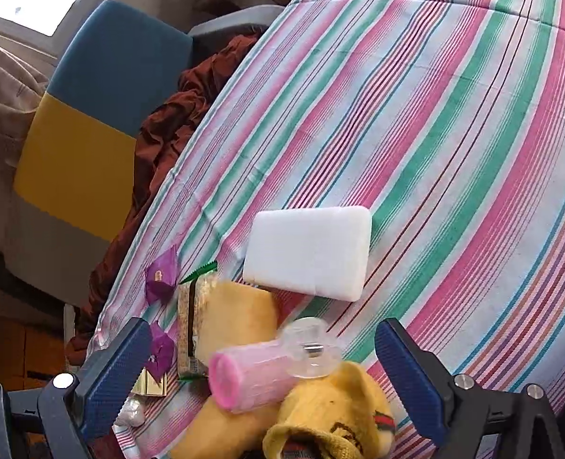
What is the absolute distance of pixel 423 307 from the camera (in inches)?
5.61

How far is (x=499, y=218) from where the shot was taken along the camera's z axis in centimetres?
12.5

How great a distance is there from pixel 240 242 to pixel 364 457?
0.680 ft

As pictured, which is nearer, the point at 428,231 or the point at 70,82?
the point at 428,231

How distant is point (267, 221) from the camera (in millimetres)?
220

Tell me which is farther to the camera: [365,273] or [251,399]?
[365,273]

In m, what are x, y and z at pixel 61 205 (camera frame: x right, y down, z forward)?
(-0.760, -0.089, 0.792)

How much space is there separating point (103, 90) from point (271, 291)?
0.88m

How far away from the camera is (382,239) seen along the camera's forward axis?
0.17m

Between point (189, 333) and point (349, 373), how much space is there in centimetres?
16.8

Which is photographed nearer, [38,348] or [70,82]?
[70,82]

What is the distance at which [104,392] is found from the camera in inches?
2.48

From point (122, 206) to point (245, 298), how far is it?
0.88 metres

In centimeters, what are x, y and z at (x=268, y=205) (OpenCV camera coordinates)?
(-1.2, -2.1, 25.6)

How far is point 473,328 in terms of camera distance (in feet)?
0.39

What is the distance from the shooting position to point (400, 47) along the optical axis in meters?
0.20

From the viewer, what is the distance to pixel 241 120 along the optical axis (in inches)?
13.14

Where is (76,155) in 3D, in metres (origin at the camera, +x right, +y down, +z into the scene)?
(-0.664, -0.248, 0.748)

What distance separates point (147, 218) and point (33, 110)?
824 millimetres

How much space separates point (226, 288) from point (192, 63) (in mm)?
837

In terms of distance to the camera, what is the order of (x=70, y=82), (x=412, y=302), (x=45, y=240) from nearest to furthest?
(x=412, y=302) → (x=70, y=82) → (x=45, y=240)

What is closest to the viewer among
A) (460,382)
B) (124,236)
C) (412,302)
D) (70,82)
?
(460,382)

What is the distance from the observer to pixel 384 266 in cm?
16.7
